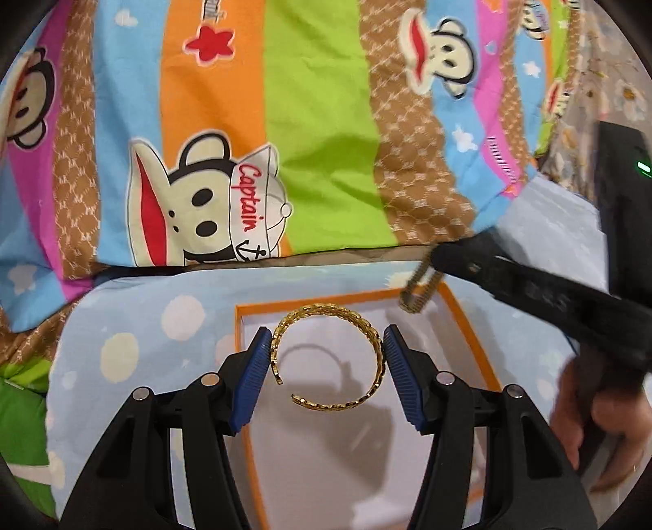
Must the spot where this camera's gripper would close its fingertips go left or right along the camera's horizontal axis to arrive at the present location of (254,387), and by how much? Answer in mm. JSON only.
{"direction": "left", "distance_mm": 26}

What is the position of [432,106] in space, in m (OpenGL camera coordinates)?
(0.186, 0.276, -0.345)

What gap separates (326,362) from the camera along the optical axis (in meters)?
0.203

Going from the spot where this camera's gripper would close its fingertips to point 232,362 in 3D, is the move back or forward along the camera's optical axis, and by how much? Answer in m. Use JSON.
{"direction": "back", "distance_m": 0.047}

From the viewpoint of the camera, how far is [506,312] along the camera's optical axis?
261 millimetres

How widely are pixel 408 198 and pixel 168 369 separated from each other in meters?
0.355

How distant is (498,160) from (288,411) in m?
0.588

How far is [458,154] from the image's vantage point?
37.2 cm

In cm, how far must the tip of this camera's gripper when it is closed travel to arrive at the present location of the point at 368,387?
9.9

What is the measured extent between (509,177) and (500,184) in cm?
6.4

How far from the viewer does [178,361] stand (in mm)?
181

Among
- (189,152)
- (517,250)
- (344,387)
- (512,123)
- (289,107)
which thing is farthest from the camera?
(512,123)

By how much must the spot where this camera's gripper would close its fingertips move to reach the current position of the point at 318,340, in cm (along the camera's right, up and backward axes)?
(-0.6, -3.3, -8.6)

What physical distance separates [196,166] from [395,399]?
12.38 inches

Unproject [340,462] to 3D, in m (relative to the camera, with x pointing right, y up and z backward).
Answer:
(0.011, -0.148, -0.144)

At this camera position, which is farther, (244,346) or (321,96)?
(321,96)

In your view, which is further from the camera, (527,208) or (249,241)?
(527,208)

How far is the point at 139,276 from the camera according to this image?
0.273 metres

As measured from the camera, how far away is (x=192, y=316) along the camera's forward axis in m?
0.214

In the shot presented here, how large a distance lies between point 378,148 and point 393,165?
0.038 meters

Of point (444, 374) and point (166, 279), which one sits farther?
point (166, 279)

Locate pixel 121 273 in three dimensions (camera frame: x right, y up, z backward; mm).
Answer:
(-277, -12, -257)

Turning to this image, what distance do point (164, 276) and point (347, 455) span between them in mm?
269

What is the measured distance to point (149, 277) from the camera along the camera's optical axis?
0.257m

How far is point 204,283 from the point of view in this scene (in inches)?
9.63

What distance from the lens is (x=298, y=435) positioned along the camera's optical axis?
15.6cm

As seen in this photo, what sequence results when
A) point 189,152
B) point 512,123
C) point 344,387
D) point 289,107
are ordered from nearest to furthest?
point 344,387
point 189,152
point 289,107
point 512,123
